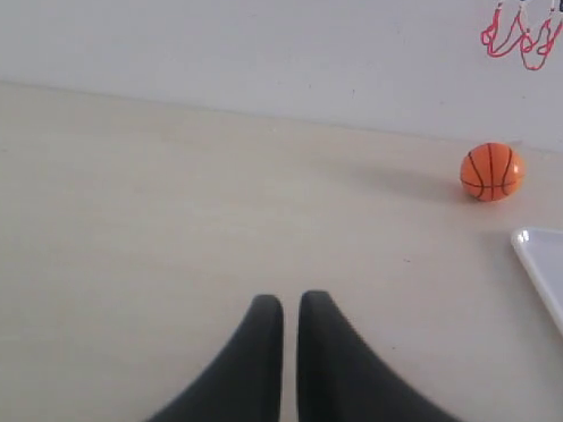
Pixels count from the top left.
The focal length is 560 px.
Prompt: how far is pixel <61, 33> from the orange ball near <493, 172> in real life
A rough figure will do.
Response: Somewhere around 20 inches.

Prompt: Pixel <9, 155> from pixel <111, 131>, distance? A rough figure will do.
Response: 4 inches or so.

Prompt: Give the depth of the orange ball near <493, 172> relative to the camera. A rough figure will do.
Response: Maybe 22 inches.

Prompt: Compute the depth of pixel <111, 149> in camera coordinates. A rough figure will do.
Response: Its depth is about 23 inches.

